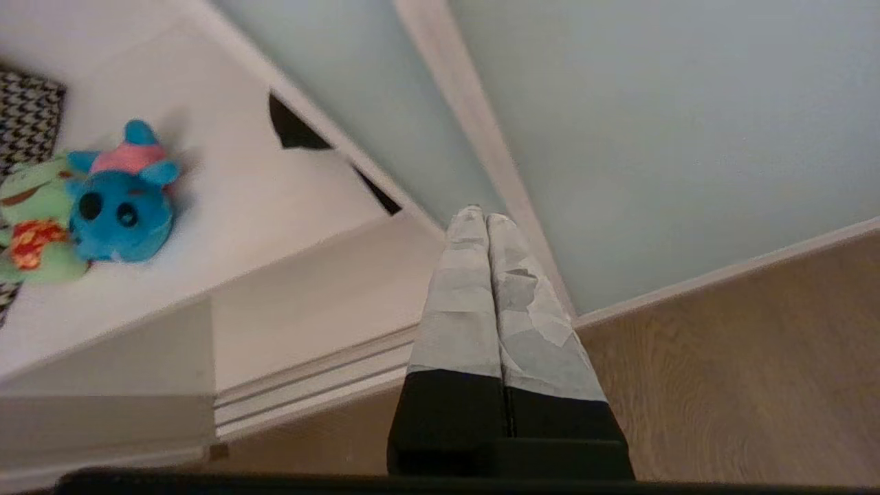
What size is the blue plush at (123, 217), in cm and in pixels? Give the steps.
Physical span ≈ 11.2 cm
Edge pixels: (121, 171), (126, 261)
Span in the image = √((126 - 121)² + (261 - 171)²) = 90 px
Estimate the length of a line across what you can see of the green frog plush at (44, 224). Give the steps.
Physical span ≈ 16.2 cm
Edge pixels: (44, 162), (44, 282)
Span in the image = 282 - 162 = 120 px
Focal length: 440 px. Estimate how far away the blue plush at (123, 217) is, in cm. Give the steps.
Distance from the camera = focal length × physical span / span in the image = 440 × 11.2 / 90 = 54.8 cm
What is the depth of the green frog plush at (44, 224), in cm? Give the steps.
Distance from the camera = focal length × physical span / span in the image = 440 × 16.2 / 120 = 59.4 cm
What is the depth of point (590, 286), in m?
0.630
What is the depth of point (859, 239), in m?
0.798
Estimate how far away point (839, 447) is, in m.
0.724
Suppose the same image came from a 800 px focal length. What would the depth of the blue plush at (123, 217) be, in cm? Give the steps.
Distance from the camera = focal length × physical span / span in the image = 800 × 11.2 / 90 = 99.6 cm
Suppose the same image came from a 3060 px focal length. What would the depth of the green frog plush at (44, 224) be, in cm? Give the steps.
Distance from the camera = focal length × physical span / span in the image = 3060 × 16.2 / 120 = 413.1 cm
